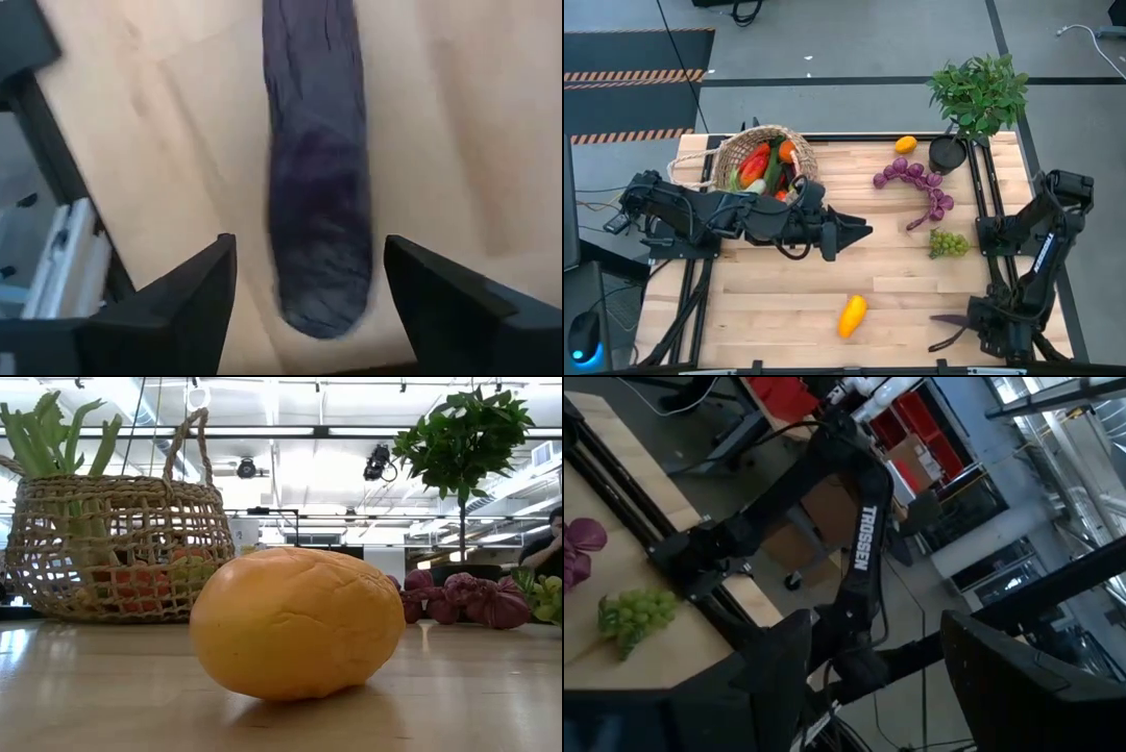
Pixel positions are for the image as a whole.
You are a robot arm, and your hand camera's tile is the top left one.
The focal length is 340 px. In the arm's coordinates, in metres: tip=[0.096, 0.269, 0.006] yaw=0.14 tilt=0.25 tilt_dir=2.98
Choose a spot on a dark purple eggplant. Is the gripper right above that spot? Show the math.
Dark purple eggplant: pixel (315, 177)
Spot straight below the gripper: (320, 233)
Offset right in the image ≈ -0.002 m
Offset up in the image ≈ 0.021 m
Image right, in the arm's axes = (cos(yaw), sin(yaw)) = (cos(0.14), sin(0.14)) = (0.990, 0.140)
Image up, in the arm's axes = (-sin(yaw), cos(yaw)) = (-0.140, 0.990)
Move = offset right × image right + offset up × image up = -0.002 × (0.990, 0.140) + 0.021 × (-0.140, 0.990) = (-0.005, 0.021) m
New position = tip + move = (0.096, 0.269) + (-0.005, 0.021) = (0.091, 0.290) m
Length of the move = √((-0.005)² + 0.021²) = 0.022 m
Lined up (within 0.02 m)? 0.022 ≥ 0.02, so no
